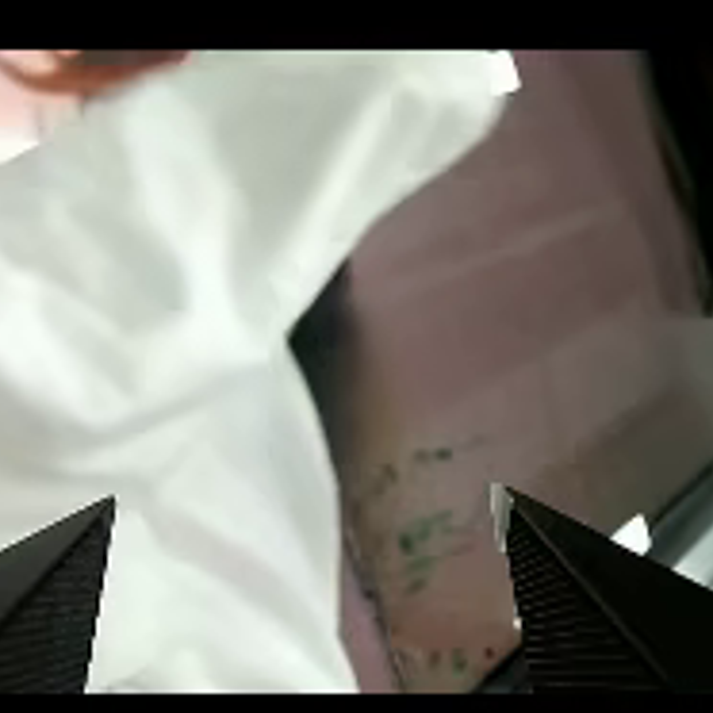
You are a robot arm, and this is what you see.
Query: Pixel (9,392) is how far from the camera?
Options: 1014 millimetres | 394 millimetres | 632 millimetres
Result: 394 millimetres
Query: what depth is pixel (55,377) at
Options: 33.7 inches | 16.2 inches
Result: 16.2 inches
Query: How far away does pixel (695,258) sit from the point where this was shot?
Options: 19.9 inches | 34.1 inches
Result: 34.1 inches
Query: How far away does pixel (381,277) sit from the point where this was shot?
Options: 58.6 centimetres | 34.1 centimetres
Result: 58.6 centimetres
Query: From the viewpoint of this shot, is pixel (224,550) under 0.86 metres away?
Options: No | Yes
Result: Yes
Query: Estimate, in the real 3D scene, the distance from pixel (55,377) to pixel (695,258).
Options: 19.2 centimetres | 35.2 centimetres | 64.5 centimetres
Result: 64.5 centimetres
